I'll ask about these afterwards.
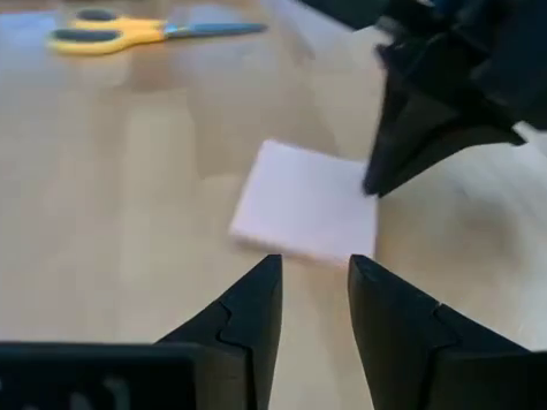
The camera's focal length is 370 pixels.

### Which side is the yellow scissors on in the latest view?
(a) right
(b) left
b

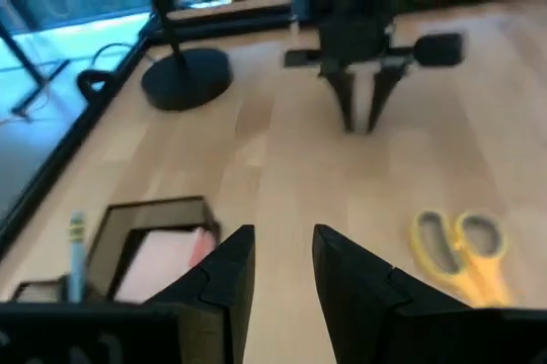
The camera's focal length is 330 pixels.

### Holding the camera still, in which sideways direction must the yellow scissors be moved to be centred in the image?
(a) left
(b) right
a

